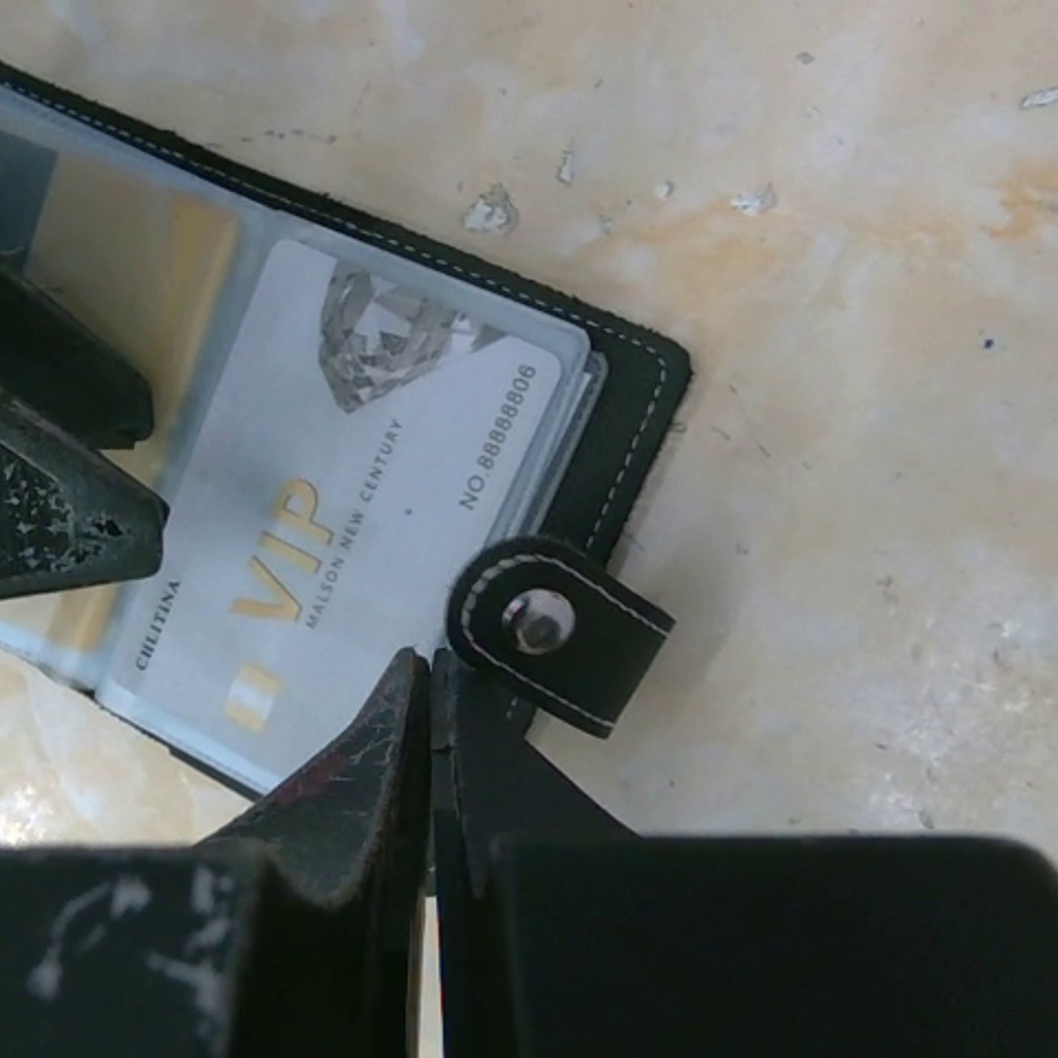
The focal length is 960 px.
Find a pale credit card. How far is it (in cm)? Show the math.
Location: (382, 397)
Endpoints: (227, 772), (424, 295)
Apparent size = √((424 − 227)² + (772 − 295)²) = 516 px
Physical size ≈ 9.0 cm
Distance from the camera = focal length × physical size / apparent size = 960 × 9.0 / 516 = 16.7 cm
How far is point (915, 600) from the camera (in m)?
0.15
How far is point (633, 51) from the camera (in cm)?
15.5
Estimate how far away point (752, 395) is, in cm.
15.3
